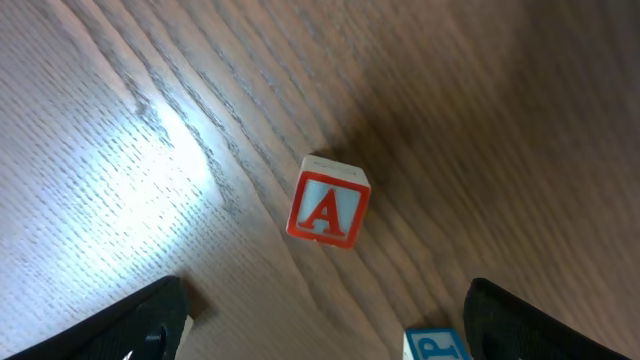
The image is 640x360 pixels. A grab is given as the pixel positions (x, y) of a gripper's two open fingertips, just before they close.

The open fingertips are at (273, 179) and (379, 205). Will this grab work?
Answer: Yes

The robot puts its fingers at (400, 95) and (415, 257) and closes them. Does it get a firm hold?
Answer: No

